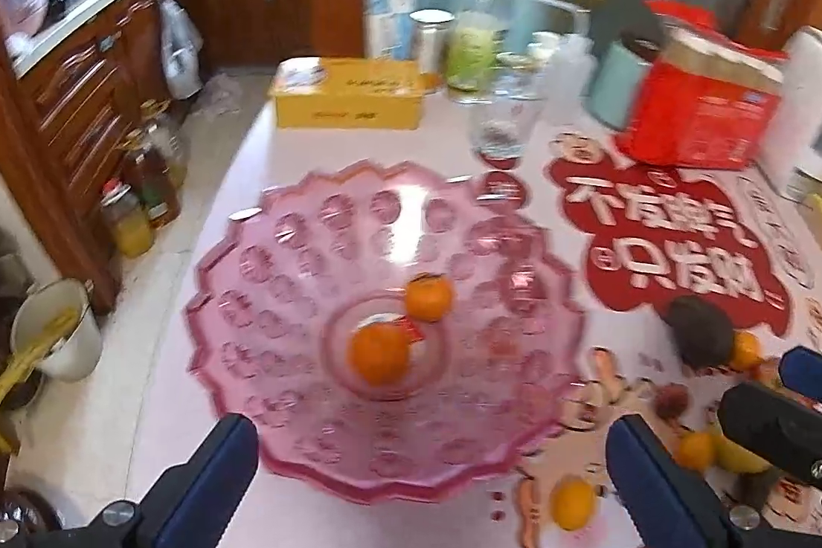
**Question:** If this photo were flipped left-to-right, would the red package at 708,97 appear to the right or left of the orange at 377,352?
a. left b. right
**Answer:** a

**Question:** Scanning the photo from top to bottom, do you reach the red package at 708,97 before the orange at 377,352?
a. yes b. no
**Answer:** a

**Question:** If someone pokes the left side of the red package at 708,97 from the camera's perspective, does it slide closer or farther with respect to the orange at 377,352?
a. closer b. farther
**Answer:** b

